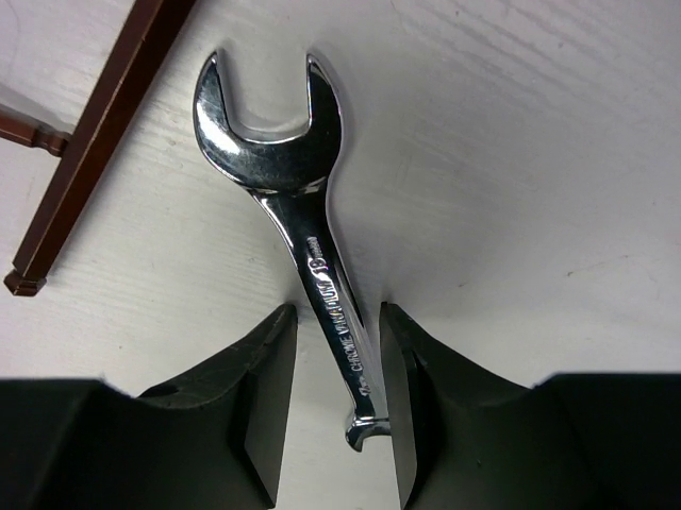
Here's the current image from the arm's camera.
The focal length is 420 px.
Who is nearer to the camera, the spot at column 386, row 92 or the spot at column 48, row 316?
=> the spot at column 386, row 92
Who is nearer to the camera, the spot at column 29, row 240 or the spot at column 658, row 55?
=> the spot at column 658, row 55
Who is nearer to the camera, the spot at column 53, row 268 or the spot at column 293, row 398?
=> the spot at column 53, row 268
What's the distance to the spot at column 386, row 258 from the camera position?
=> 5.2 inches from the camera.
I'm wondering how far the spot at column 293, row 398 is from the spot at column 48, row 316.
=> It's about 3.9 inches.
